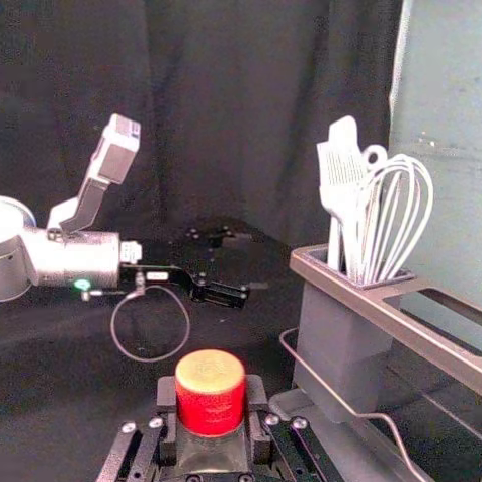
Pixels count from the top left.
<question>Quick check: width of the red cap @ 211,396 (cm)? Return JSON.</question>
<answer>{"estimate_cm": 2.3}</answer>
